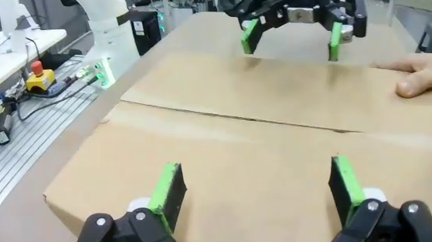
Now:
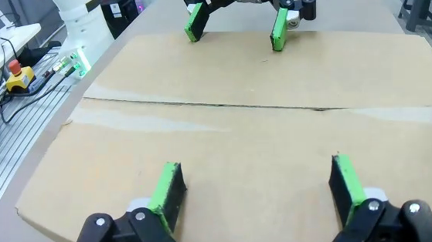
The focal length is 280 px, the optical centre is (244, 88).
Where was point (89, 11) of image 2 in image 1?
[119, 24]
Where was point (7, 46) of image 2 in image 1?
[31, 47]
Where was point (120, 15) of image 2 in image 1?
[142, 33]
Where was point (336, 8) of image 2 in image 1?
[355, 45]
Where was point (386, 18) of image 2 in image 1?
[402, 57]
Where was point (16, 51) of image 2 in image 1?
[40, 53]
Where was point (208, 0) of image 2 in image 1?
moved
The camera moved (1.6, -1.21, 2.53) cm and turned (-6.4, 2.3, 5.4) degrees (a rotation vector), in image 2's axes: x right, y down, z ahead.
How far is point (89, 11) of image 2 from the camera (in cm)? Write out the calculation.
In image 1: (119, 24)
Lens distortion: too large to triangulate
Depth by eye: about 59.9 cm
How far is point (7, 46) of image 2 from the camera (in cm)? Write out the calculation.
In image 1: (31, 47)
Lens distortion: too large to triangulate
Depth by eye: about 68.1 cm
